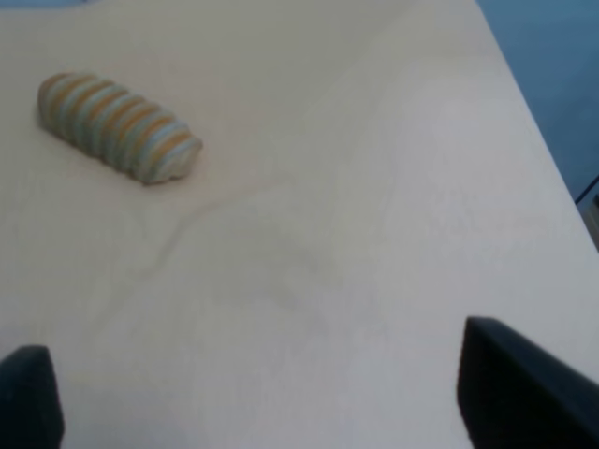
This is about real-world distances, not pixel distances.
measured distance pixel (34, 155) to pixel (529, 267) - 39.7 cm
pixel (34, 155) observed depth - 46.7 cm
further back: pixel (383, 197) or pixel (262, 76) - pixel (262, 76)
d(pixel (262, 76), pixel (110, 396)) - 31.3 cm
camera range to pixel (17, 123) - 48.5 cm
pixel (516, 168) or pixel (110, 396) in front - pixel (110, 396)
Euclidean pixel (17, 123)–pixel (383, 197) - 31.1 cm
pixel (529, 267) depth from viewpoint - 43.1 cm
